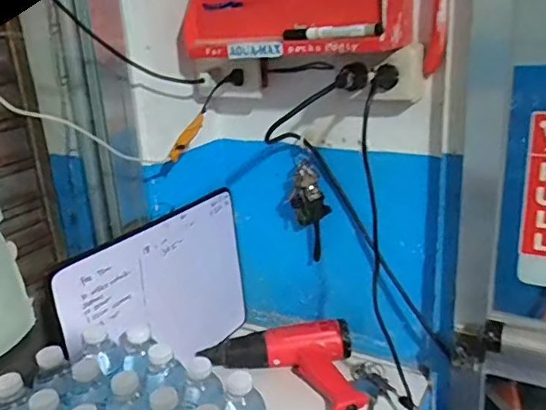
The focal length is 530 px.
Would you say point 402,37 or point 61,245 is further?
point 61,245

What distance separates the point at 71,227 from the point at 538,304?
0.790m

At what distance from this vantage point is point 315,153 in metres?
0.877

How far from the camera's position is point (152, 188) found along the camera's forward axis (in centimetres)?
85.2

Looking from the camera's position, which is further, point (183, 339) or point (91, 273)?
point (183, 339)

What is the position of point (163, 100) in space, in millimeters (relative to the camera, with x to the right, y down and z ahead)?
(-170, -161, 822)

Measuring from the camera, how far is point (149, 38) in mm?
794

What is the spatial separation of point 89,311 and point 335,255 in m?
0.415

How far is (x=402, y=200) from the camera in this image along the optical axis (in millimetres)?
830

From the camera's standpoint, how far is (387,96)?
2.474ft

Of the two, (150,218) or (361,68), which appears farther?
(150,218)

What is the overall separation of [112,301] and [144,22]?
41.7cm

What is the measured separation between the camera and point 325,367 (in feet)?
2.864

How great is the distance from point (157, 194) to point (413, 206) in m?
0.406

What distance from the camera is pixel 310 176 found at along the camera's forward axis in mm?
872

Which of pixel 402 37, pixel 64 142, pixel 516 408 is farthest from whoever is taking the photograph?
pixel 516 408

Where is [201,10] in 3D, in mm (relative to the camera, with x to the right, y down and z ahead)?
(-106, -287, 788)

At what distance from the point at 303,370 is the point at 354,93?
1.520 feet

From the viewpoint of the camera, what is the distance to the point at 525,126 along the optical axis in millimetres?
678

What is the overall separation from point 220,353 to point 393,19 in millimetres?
616

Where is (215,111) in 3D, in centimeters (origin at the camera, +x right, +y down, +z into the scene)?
(-10.4, -16.6, 95.2)

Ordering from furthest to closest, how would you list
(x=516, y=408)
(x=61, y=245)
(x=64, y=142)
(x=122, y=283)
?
(x=516, y=408)
(x=61, y=245)
(x=64, y=142)
(x=122, y=283)

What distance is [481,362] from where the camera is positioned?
0.800m
